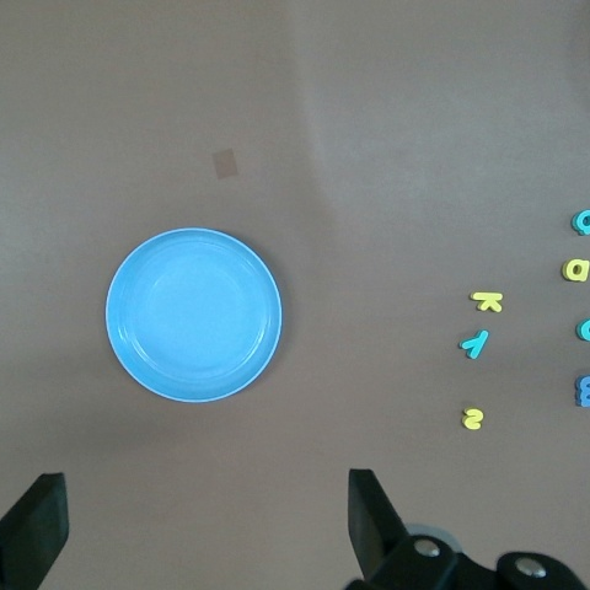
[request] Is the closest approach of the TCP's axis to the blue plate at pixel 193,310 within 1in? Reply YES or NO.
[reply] NO
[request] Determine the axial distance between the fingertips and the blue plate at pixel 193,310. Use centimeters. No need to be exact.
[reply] 39
